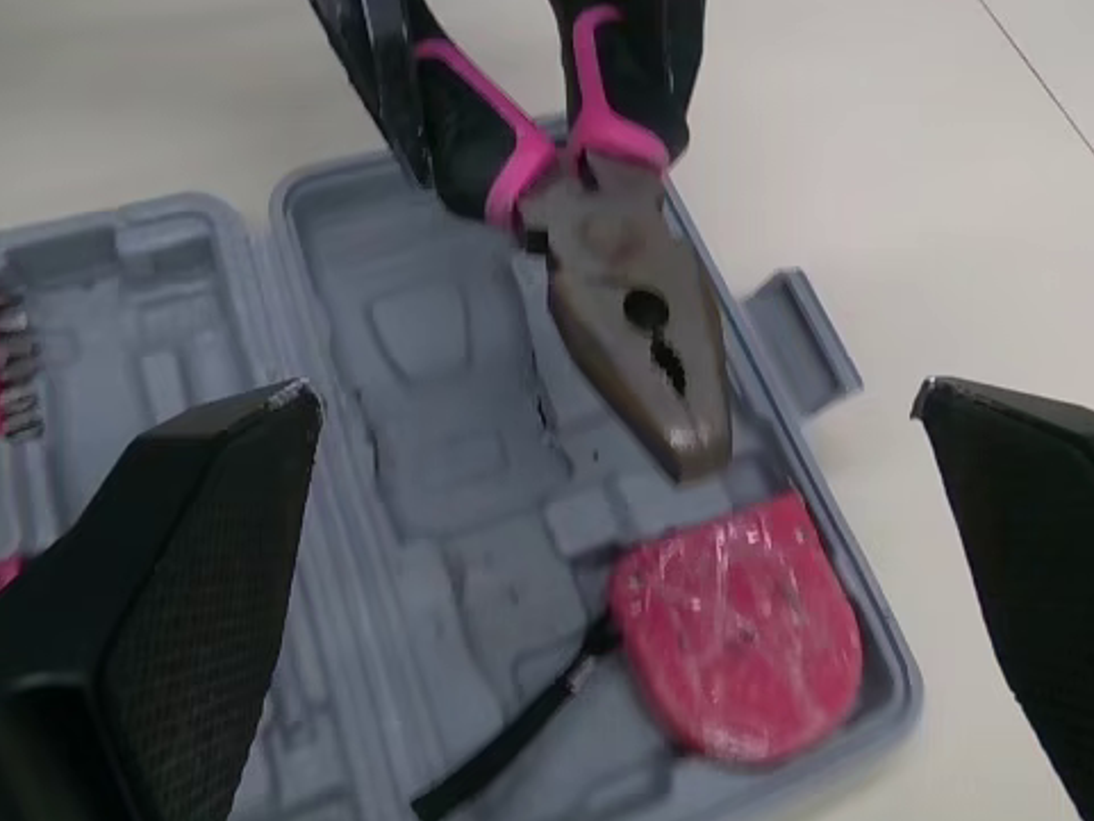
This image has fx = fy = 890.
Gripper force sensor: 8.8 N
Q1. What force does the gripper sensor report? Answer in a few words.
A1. 8.8 N

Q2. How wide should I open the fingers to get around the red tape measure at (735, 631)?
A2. 58 mm

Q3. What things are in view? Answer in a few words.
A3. Pliers, a pinkish-red tape measure with a black strap, an open grey tool case and gripper fingers

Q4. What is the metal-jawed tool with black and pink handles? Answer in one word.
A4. Pliers

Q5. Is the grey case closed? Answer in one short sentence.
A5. No, the grey case is open.

